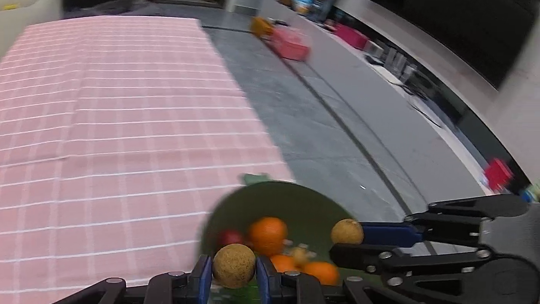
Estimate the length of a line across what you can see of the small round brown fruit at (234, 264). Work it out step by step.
Physical size: about 2.5 cm
Endpoints: (234, 243), (234, 289)
Apparent size = 289 - 243 = 46 px
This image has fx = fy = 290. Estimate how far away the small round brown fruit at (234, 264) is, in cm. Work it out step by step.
Distance = focal length * physical size / apparent size = 290 * 2.5 / 46 = 15.8 cm
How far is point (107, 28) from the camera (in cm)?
67.8
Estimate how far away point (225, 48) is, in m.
1.787
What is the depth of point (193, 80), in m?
0.568
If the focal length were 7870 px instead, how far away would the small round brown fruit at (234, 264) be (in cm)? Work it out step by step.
Distance = focal length * physical size / apparent size = 7870 * 2.5 / 46 = 427.7 cm
